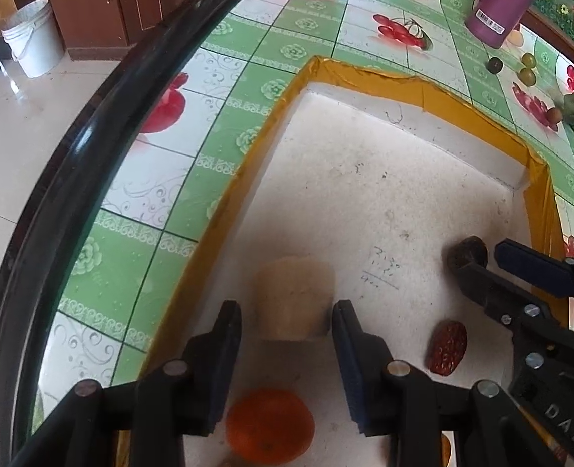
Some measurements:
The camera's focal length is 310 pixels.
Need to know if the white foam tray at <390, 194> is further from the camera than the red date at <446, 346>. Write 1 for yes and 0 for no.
1

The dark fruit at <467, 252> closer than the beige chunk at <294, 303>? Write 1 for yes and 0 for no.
0

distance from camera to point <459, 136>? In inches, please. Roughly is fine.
Somewhere near 7 inches.

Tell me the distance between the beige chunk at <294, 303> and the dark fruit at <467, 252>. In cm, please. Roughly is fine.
11 centimetres or so.

